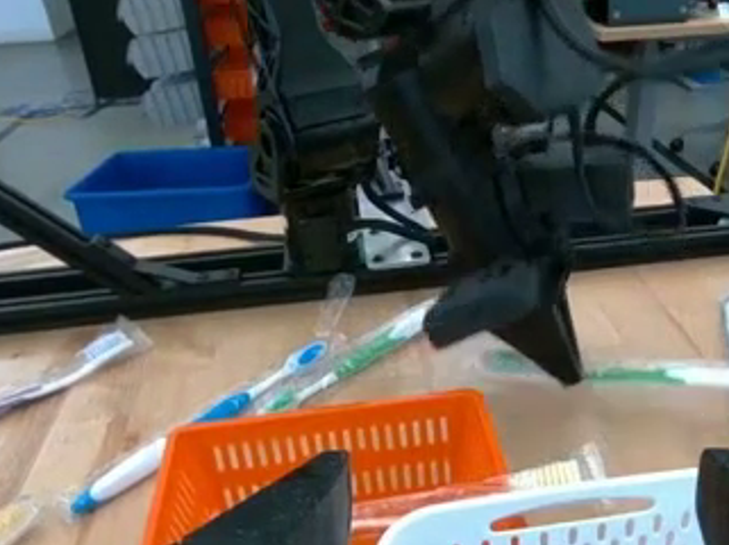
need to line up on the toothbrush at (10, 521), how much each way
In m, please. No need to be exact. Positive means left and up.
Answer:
[+0.24, -0.16]
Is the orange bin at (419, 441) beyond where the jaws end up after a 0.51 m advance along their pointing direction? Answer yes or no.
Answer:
no
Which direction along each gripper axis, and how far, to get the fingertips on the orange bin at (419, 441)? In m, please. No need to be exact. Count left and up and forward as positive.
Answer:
[+0.03, -0.12, +0.23]
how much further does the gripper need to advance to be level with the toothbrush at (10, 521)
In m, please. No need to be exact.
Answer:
0.22
